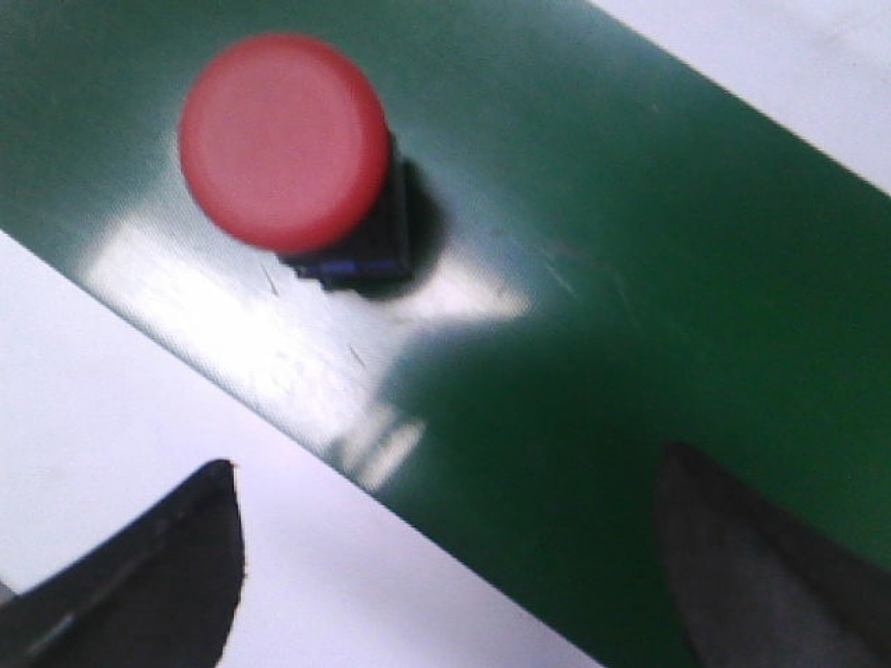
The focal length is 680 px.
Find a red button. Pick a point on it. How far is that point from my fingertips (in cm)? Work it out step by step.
Where the fingertips would meet: at (458, 505), depth ≈ 11.7 cm
Red button: at (283, 124), depth ≈ 10.7 cm
Forward = object depth - fingertip depth = 10.7 - 11.7 = -1.0 cm
Right of the fingertips ≈ -2.8 cm
Down from the fingertips ≈ -6.2 cm
Distance = sqrt(forward^2 + right^2 + down^2) = sqrt((-1.0)^2 + (-2.8)^2 + (-6.2)^2) = 6.9 cm
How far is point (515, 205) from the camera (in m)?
0.196
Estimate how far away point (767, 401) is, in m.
0.190
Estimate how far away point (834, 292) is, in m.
0.190
